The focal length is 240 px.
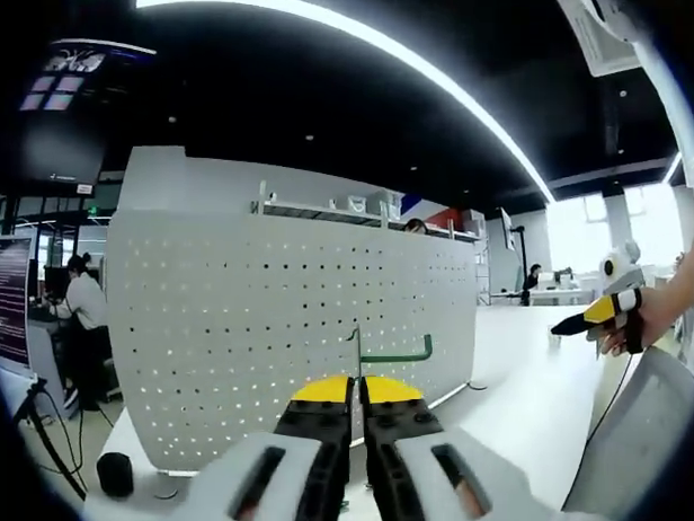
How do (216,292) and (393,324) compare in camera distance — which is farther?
(393,324)

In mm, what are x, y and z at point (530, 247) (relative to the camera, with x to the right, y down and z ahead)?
(4311, -325, 4404)

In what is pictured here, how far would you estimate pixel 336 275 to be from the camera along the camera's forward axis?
33.5 cm

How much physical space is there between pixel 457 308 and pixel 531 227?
5.80 metres

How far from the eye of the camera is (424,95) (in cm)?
192.9

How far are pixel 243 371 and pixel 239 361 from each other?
15 millimetres

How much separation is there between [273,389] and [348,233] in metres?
0.24

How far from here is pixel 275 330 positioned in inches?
11.12

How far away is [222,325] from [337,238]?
19.5 cm

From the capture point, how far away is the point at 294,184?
299.4 centimetres

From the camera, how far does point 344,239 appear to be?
346 mm

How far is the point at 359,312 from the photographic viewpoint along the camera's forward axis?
13.82 inches

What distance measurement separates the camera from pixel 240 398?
24.6 centimetres

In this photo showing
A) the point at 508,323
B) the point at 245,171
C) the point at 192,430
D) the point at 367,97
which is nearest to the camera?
the point at 192,430

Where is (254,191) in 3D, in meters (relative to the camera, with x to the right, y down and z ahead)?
(-1.147, -0.854, 2.696)

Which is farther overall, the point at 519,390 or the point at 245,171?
the point at 245,171

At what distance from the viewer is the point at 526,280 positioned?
5.965ft

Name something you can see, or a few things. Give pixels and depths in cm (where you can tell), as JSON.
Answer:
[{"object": "green hook", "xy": [392, 359]}, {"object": "perforated mounting plate", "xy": [214, 327], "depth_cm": 24.3}, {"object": "black cylinder", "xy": [114, 474]}]
